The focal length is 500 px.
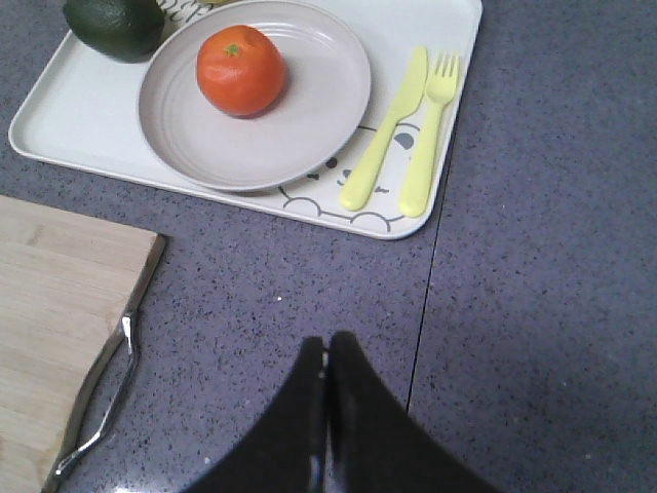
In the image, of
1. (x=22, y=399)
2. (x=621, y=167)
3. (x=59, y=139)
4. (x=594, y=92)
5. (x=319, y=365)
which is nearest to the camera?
(x=319, y=365)

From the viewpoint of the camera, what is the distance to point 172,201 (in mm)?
418

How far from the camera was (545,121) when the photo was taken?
16.17 inches

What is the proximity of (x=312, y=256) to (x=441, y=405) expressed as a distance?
5.44 inches

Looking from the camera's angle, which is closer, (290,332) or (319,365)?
(319,365)

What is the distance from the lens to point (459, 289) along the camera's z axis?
0.362 metres

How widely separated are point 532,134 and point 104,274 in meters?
0.349

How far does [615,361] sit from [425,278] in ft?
0.430

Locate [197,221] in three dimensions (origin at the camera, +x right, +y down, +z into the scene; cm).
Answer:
(-10.3, -1.1, 40.8)

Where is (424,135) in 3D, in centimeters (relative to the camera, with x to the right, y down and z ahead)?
(7.9, -7.9, 40.4)

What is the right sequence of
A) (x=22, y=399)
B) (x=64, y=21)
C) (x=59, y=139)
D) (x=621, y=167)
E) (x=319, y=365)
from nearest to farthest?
1. (x=319, y=365)
2. (x=22, y=399)
3. (x=621, y=167)
4. (x=59, y=139)
5. (x=64, y=21)

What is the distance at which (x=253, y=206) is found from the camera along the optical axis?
391 mm

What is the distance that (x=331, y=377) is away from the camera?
0.094m

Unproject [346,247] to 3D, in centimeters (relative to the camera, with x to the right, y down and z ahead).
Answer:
(1.6, 1.0, 38.4)

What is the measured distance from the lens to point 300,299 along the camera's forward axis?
37.1 centimetres

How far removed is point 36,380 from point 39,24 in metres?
0.371

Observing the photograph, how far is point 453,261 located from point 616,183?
13.8cm

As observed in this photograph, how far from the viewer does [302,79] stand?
0.452 meters

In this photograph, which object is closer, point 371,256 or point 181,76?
point 371,256

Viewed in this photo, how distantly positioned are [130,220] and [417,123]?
0.248 m

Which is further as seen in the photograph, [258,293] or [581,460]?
[258,293]

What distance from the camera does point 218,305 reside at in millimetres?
376

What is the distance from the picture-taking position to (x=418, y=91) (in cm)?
42.8
